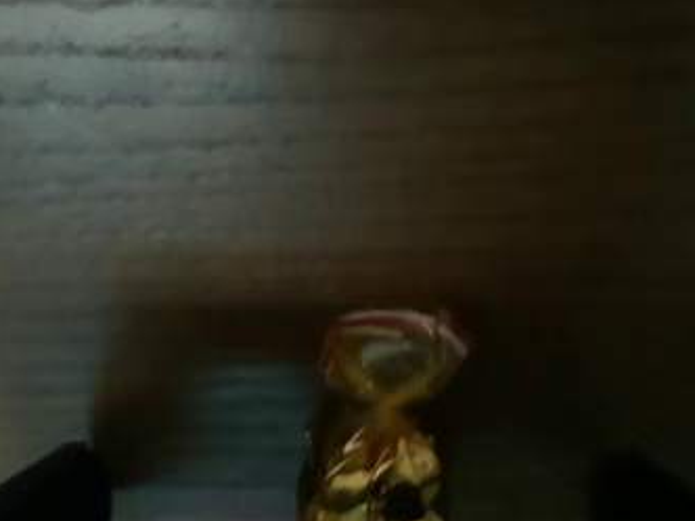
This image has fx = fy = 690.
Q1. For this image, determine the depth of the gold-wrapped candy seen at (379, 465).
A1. roughly 8.4 centimetres

